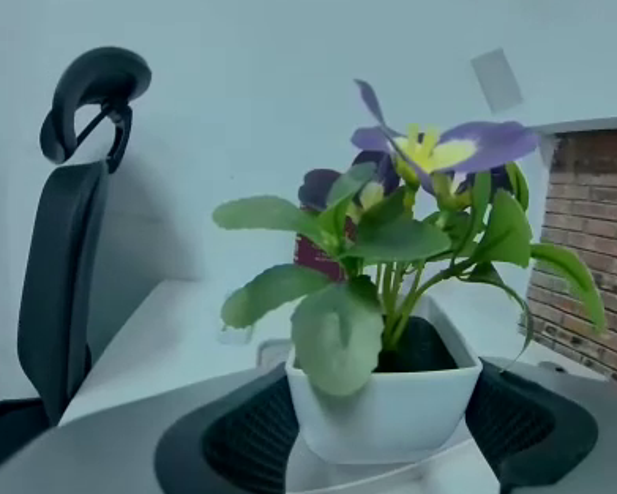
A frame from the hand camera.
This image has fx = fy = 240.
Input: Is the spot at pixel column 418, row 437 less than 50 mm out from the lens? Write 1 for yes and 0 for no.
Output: 0
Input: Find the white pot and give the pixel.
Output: column 385, row 406
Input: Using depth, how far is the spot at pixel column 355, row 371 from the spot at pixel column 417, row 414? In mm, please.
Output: Roughly 31 mm
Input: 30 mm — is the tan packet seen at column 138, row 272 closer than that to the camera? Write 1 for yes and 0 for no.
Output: Not in view
